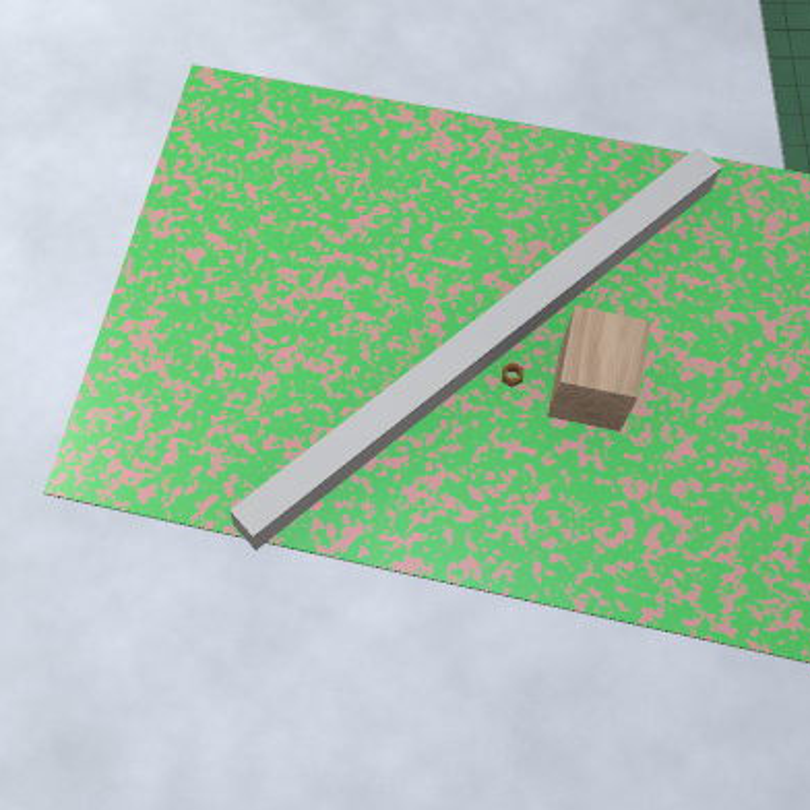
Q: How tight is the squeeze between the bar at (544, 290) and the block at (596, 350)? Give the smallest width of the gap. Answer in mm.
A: 14
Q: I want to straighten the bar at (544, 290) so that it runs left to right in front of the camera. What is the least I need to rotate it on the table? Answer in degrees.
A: 42
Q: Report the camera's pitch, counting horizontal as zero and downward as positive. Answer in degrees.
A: 64
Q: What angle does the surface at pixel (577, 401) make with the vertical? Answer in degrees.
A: 0
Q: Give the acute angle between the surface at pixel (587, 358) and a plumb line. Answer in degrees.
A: 90
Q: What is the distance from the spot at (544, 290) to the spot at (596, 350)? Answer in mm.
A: 47
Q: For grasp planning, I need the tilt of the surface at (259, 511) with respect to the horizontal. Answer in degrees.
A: 1
